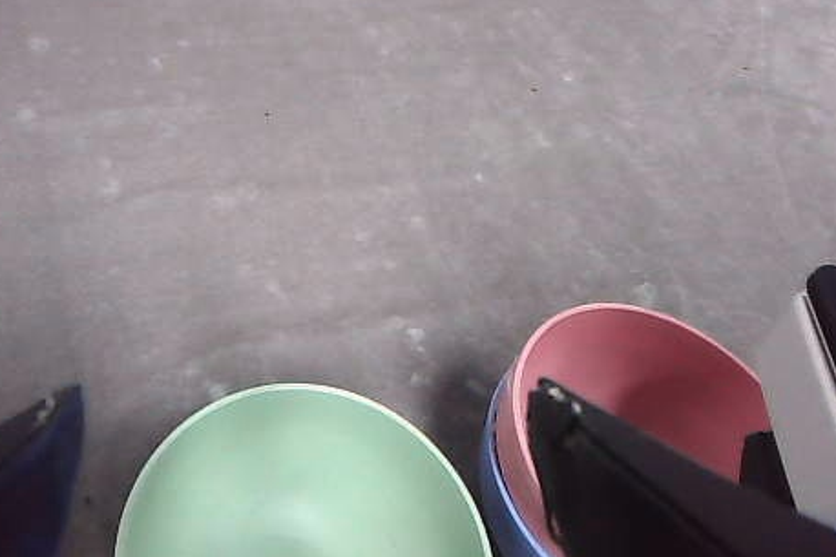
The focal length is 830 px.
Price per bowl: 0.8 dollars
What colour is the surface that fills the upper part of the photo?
Grey
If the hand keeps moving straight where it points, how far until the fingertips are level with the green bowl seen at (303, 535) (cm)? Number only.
20.3
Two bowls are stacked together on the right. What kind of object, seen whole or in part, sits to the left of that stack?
Bowl
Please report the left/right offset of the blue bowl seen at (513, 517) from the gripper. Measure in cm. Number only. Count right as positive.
+8.9
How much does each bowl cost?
0.8 dollars
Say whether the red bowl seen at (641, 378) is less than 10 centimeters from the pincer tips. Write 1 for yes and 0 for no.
0
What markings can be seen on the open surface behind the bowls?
It has scattered pale, whitish specks and smudges.
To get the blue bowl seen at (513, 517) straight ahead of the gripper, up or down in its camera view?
down
